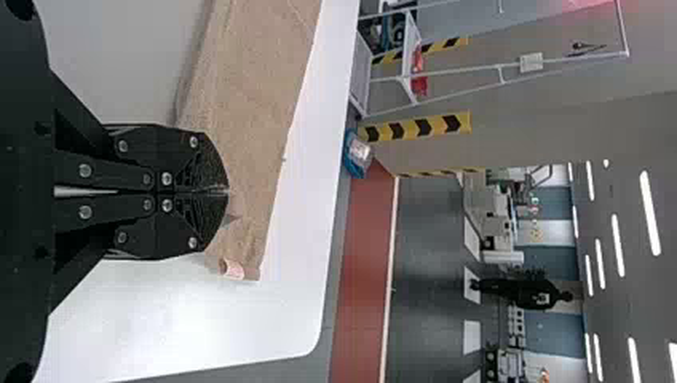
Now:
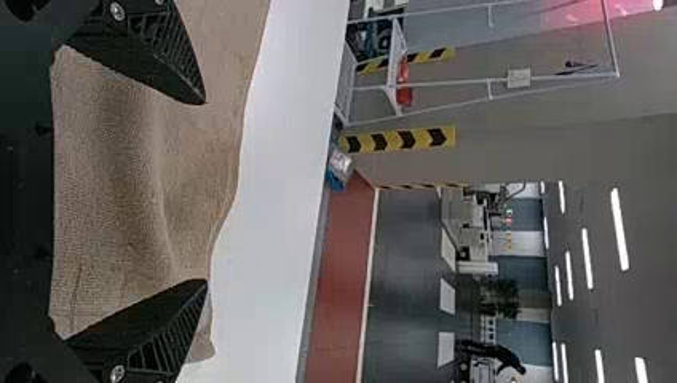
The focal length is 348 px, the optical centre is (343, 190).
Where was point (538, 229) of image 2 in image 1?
[567, 217]
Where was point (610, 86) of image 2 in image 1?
[625, 64]
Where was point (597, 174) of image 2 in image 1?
[619, 154]
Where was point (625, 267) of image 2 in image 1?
[656, 252]
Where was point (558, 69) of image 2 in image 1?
[567, 51]
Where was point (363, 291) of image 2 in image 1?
[385, 278]
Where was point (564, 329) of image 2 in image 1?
[596, 319]
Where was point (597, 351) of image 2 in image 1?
[631, 340]
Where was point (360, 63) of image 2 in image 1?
[376, 55]
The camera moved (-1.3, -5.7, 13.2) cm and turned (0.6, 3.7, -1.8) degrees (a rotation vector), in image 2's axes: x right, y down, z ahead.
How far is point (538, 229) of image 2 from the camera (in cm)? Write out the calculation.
Same point in image 1: (567, 217)
Lens distortion: small
Corrected for the turn = (567, 217) rotated by (-0.6, -3.7, 1.8) degrees = (536, 226)
Parallax in y = 226 - 229 = -3 px, too small to triangulate
Depth ≈ 1292.7 cm
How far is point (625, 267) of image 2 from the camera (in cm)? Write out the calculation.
Same point in image 1: (656, 252)
Lens distortion: small
Corrected for the turn = (656, 252) rotated by (-0.6, -3.7, 1.8) degrees = (616, 261)
Parallax in x = 616 - 625 = -9 px, too small to triangulate
Depth ≈ 498.5 cm
